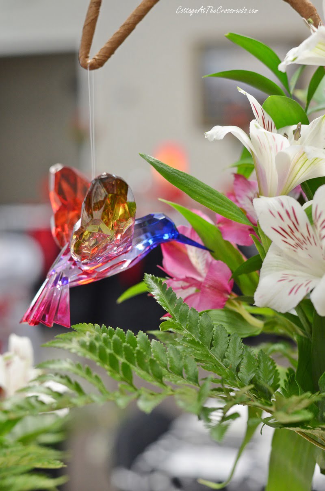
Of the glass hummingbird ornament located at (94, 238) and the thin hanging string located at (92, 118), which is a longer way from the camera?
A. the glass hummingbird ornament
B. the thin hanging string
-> B. the thin hanging string
